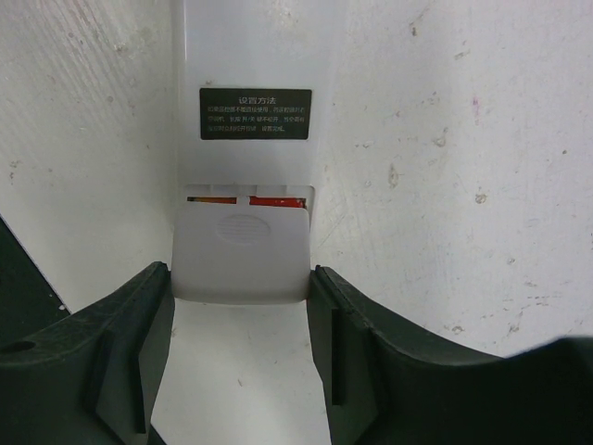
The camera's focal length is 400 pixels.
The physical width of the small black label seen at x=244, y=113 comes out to 0.016 metres.
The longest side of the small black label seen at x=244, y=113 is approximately 0.037 metres.
